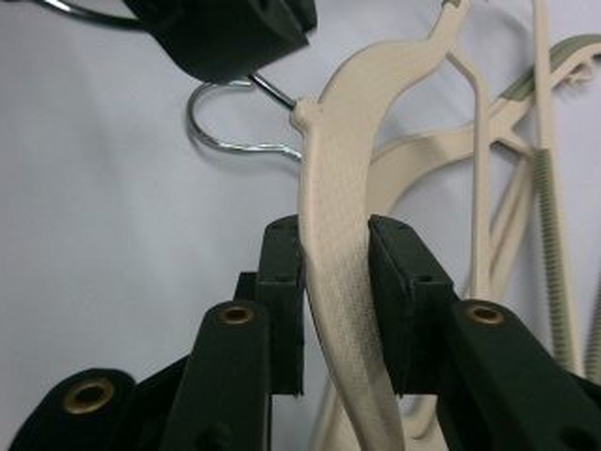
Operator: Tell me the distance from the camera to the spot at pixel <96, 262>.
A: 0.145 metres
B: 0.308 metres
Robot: A: 0.145 metres
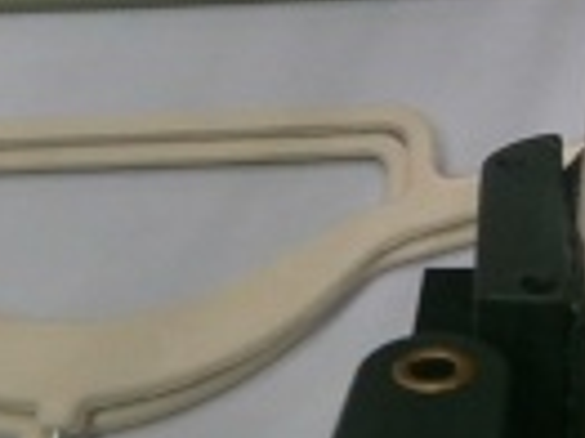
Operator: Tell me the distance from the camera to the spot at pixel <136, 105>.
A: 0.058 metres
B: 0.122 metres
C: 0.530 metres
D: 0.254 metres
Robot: D: 0.254 metres
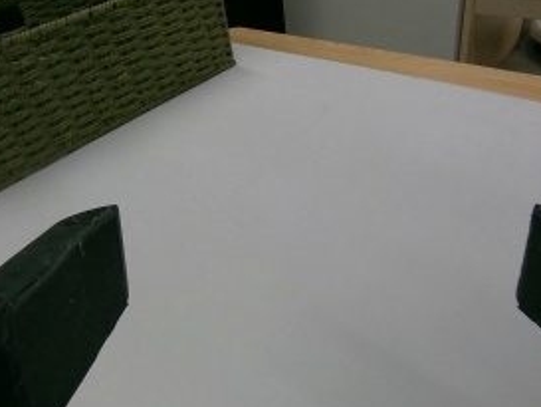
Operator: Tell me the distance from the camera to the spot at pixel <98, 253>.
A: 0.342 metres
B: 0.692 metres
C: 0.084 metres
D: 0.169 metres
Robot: C: 0.084 metres
